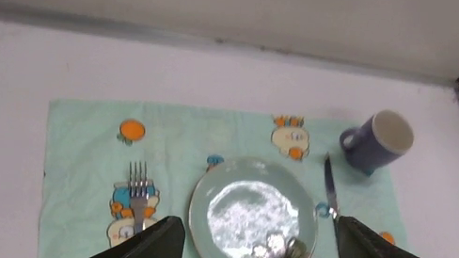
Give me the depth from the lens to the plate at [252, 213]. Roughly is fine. Around 22 inches.
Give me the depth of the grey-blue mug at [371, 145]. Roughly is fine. Around 23 inches.
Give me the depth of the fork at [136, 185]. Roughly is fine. Around 20 inches.
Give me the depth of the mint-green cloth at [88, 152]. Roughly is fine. Around 20 inches.
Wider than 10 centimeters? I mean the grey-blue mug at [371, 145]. no
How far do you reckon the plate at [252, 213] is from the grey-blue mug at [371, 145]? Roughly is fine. Roughly 9 inches.
